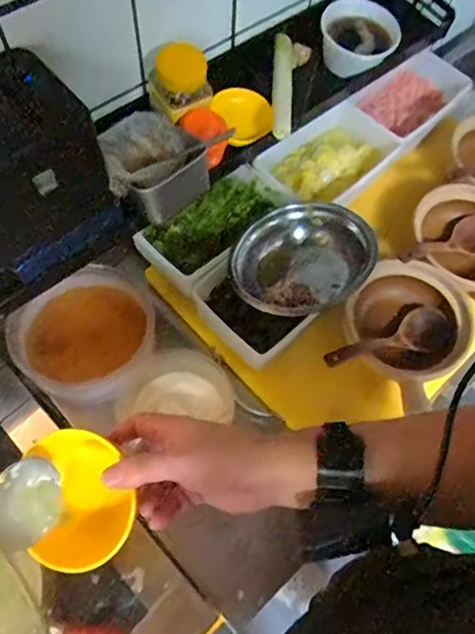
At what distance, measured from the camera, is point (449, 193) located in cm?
77.1

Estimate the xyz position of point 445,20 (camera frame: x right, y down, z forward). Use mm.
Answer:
(352, -502, 892)

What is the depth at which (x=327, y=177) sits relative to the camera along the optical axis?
783 millimetres

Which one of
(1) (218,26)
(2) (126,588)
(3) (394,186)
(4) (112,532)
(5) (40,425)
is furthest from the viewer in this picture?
(3) (394,186)

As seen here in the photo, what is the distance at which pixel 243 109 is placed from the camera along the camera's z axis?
2.400 ft

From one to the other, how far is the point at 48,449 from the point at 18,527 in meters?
0.07

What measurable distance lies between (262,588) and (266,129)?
1.920 ft

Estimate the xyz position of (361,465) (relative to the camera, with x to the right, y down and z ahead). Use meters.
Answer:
(0.096, 0.114, 0.412)

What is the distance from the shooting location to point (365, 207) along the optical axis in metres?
0.93

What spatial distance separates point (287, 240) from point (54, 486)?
42.1cm

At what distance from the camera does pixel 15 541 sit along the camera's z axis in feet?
1.36

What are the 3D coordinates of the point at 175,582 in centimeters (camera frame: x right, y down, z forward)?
(-6.9, 29.6, 60.1)

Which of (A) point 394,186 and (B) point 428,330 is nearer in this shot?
(B) point 428,330

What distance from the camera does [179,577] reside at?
1.979 ft

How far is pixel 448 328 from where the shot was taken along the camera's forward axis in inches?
28.00

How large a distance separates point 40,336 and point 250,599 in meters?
0.45

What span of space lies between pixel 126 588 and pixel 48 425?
0.21 m

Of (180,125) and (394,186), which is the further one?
(394,186)

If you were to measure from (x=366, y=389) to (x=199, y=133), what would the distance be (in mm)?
398

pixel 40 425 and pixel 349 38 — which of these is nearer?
pixel 40 425

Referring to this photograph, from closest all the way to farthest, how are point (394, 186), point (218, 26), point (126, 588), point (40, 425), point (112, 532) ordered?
1. point (112, 532)
2. point (126, 588)
3. point (40, 425)
4. point (218, 26)
5. point (394, 186)

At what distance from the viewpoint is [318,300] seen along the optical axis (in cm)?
67.3

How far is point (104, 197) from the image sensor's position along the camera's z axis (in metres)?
0.59
